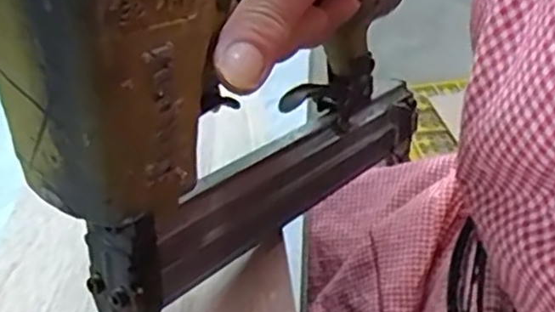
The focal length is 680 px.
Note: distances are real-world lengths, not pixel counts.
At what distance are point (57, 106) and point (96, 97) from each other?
14mm

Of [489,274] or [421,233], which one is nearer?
[489,274]

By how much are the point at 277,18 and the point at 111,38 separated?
0.228 ft

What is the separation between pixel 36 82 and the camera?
19.3cm

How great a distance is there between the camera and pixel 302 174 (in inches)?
12.44

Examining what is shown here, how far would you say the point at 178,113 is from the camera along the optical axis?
0.211m

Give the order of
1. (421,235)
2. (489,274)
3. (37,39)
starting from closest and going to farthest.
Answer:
(37,39) → (489,274) → (421,235)

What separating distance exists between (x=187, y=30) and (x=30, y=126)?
5.7cm

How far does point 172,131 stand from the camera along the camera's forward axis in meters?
0.211

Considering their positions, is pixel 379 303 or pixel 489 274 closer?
pixel 489 274

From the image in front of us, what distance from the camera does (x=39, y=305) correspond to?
11.57 inches

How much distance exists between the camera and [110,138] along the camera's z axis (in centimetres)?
19.5

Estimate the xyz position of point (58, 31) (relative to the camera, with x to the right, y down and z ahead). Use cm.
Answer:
(-6.0, -3.4, 18.0)

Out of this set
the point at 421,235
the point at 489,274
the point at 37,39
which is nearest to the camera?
the point at 37,39

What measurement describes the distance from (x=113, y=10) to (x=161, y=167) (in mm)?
55

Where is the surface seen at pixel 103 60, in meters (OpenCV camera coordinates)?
(-0.048, -0.026, 0.182)

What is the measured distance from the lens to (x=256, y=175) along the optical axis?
293 mm

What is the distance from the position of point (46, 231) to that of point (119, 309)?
0.112 metres

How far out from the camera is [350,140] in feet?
1.131

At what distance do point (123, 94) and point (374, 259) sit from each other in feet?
1.190

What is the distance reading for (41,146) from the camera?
206 millimetres

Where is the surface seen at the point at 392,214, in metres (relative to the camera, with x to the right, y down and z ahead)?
(0.087, 0.044, 0.531)

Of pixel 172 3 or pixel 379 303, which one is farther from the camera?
pixel 379 303
